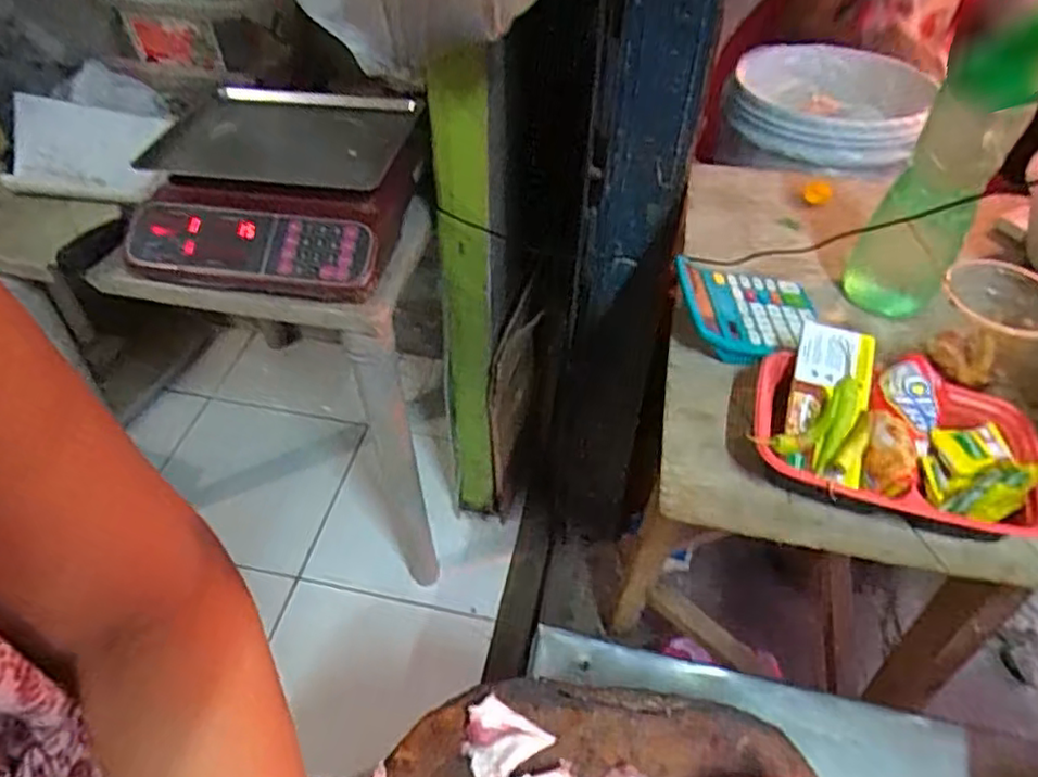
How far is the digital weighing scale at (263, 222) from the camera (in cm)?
98.2
